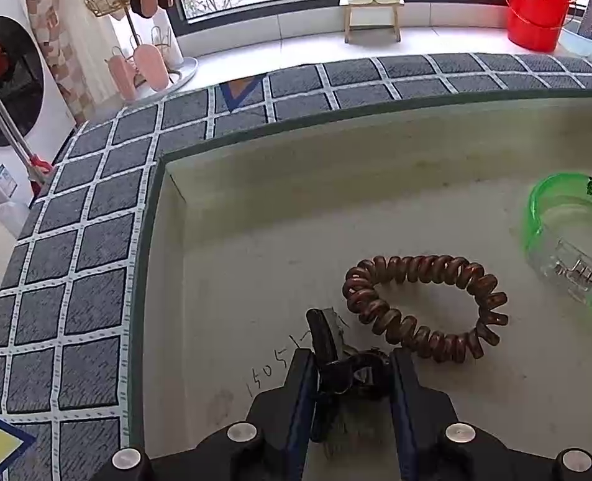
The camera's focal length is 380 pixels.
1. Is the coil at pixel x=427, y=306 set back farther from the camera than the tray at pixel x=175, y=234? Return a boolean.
False
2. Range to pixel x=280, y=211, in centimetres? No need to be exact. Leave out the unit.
19
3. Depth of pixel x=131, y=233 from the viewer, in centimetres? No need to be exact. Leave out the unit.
20
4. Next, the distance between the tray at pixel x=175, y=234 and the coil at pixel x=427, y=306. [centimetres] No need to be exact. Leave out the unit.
12
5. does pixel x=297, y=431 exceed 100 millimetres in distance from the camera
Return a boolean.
False
